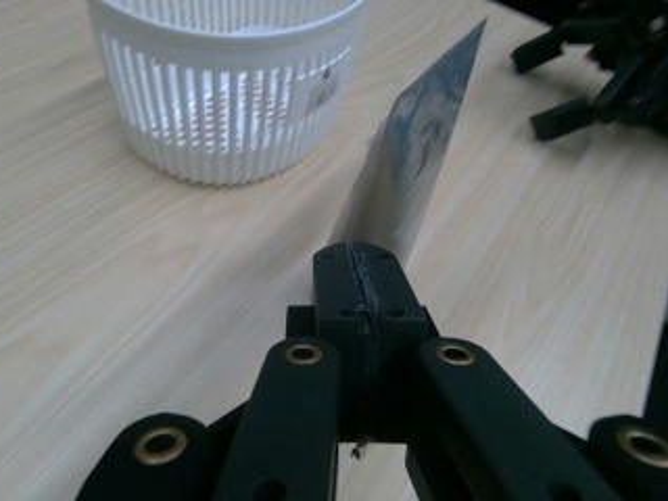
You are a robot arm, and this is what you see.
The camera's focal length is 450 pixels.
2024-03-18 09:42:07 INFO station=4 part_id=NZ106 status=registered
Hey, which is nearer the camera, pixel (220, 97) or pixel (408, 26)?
Pixel (220, 97).
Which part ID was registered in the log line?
The registered part ID was NZ106.
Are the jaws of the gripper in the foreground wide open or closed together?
Closed together
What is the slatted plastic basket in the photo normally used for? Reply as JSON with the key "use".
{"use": "holding or storing small items"}
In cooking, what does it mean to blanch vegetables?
Blanching means boiling vegetables briefly and then cooling them quickly in ice water.
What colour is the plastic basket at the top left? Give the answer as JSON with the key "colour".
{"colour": "white"}
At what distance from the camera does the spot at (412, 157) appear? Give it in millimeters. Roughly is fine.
150 millimetres.
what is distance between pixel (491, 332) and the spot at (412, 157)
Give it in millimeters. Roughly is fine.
138 millimetres.
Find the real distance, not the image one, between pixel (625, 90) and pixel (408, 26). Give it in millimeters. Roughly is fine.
206 millimetres.
